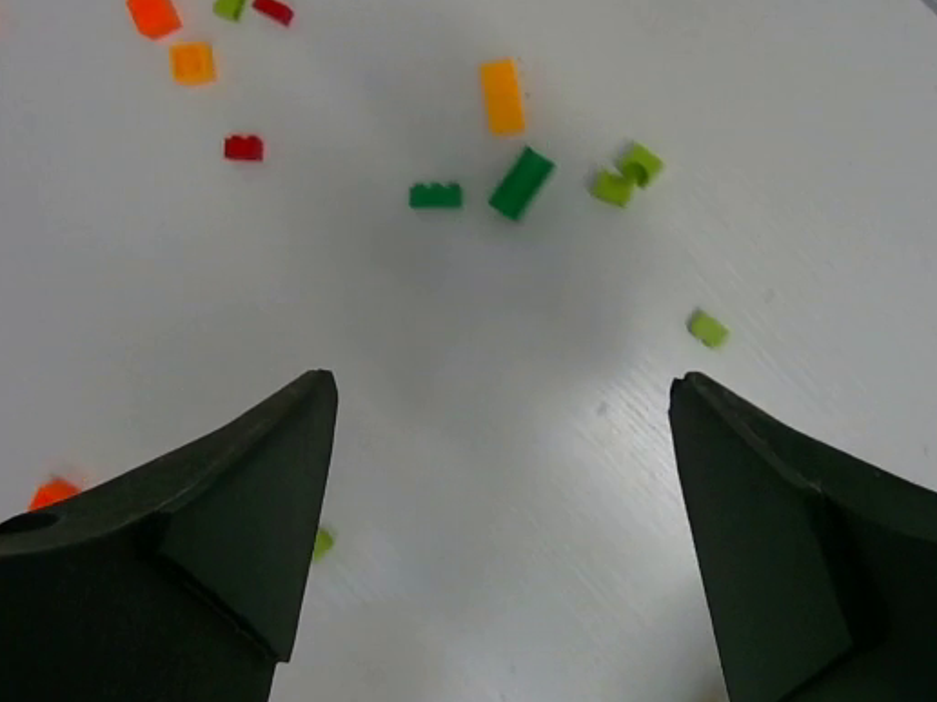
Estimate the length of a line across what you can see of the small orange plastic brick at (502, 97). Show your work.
True span ~ 3.4 cm
Edge pixels: (497, 61), (508, 135)
Apparent span = sqrt((508 - 497)**2 + (135 - 61)**2) = 75 px
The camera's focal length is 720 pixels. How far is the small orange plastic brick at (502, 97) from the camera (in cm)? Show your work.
Distance from the camera = focal length * true span / apparent span = 720 * 3.4 / 75 = 32.6 cm
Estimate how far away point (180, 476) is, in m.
0.090
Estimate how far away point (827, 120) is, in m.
0.326
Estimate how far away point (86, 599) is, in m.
0.061
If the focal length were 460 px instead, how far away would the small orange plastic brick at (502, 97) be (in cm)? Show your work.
Distance from the camera = focal length * true span / apparent span = 460 * 3.4 / 75 = 20.9 cm
